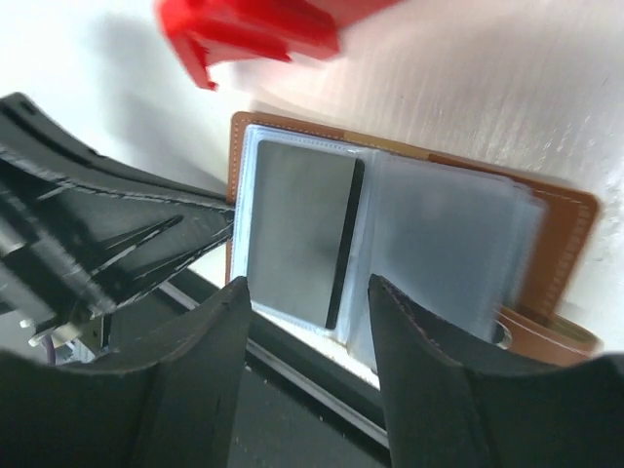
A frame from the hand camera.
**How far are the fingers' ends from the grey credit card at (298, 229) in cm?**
4 centimeters

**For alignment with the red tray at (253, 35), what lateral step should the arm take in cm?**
2 centimeters to the left

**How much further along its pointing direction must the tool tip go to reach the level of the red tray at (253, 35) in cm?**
6 centimeters

